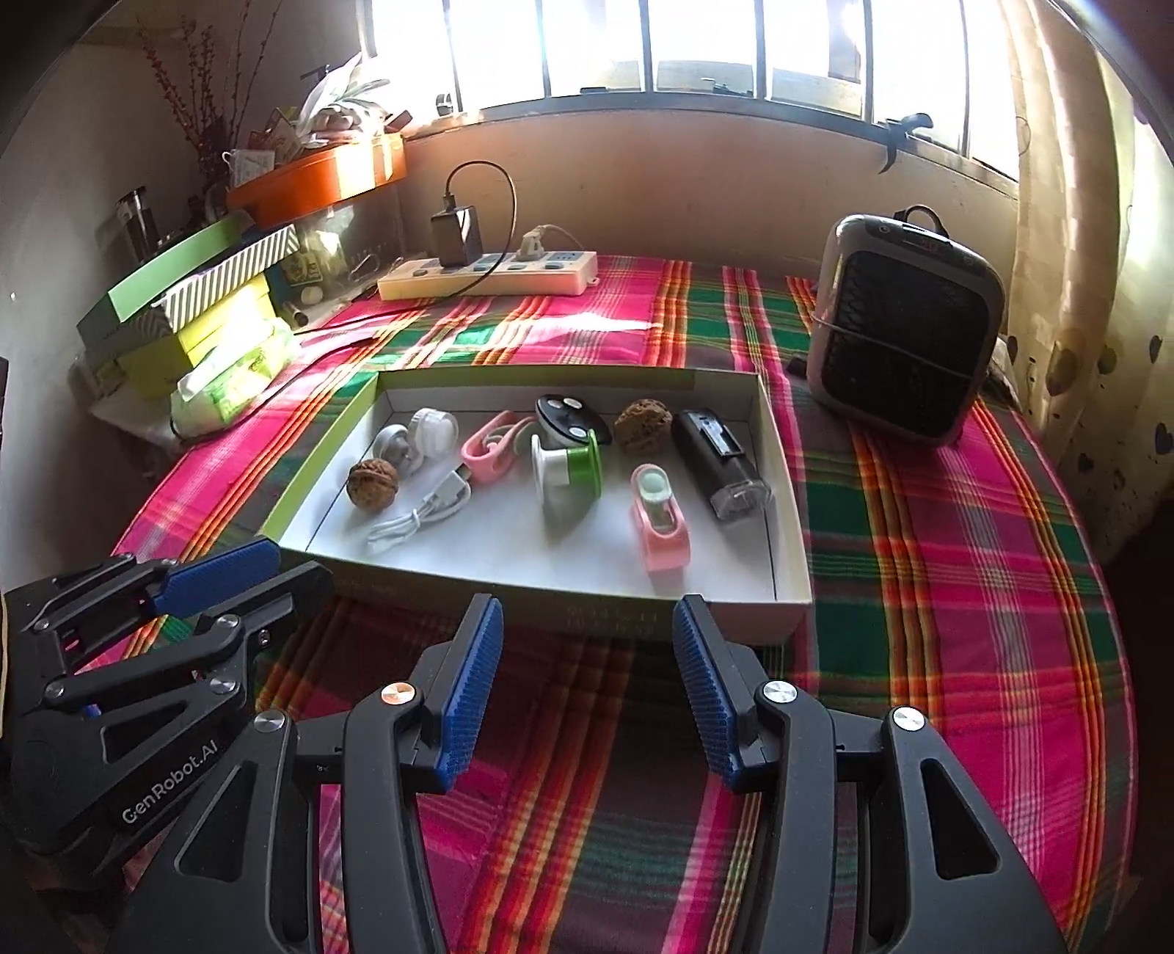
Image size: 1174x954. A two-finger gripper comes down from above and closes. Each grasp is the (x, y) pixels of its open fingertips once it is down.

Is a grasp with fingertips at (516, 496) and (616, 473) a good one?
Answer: Yes

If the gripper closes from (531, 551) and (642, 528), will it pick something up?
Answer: No

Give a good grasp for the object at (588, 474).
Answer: [[519, 493], [622, 487]]

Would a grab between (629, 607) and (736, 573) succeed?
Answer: No

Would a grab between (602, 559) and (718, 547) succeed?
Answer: Yes

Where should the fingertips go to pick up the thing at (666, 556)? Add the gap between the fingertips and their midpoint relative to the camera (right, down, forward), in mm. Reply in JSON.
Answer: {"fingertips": [[613, 534], [697, 522]], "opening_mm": 40, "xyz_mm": [33, 16, 203]}

